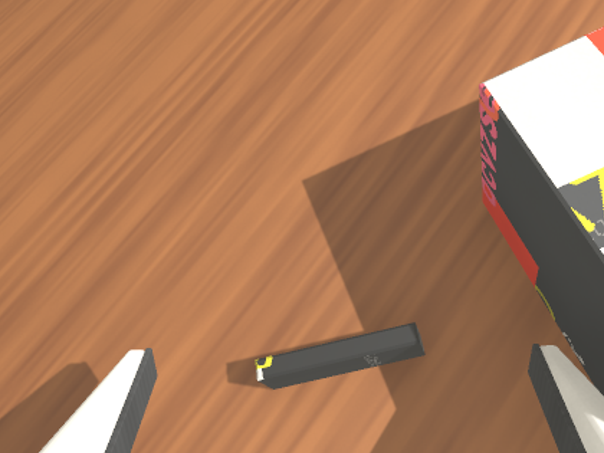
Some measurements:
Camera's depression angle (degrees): 61 degrees
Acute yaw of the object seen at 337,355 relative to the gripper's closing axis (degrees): 9 degrees
